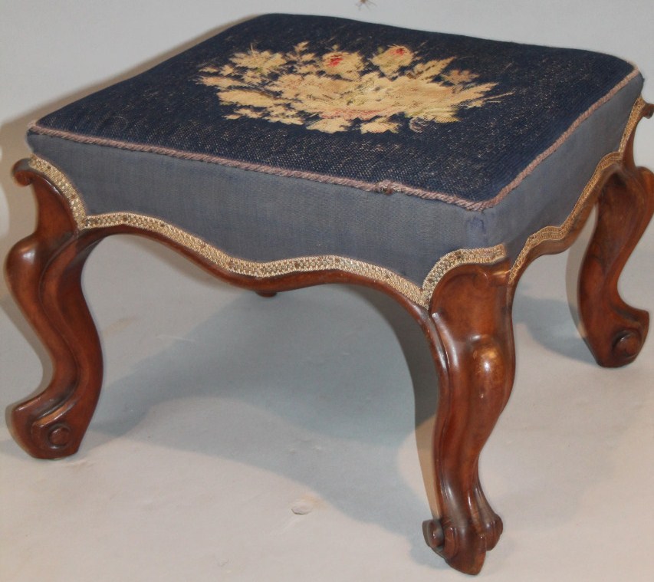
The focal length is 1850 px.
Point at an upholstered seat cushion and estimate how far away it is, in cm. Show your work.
Position in the image: (346, 139)
Endpoints: (33, 148), (622, 134)
Size in the image = sqrt((622 - 33)^2 + (148 - 134)^2) = 589 px
Actual size: about 55.0 cm
Depth = focal length * actual size / size in the image = 1850 * 55.0 / 589 = 172.8 cm
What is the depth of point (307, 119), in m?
1.735
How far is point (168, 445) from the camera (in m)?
1.884
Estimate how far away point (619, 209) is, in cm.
192.6
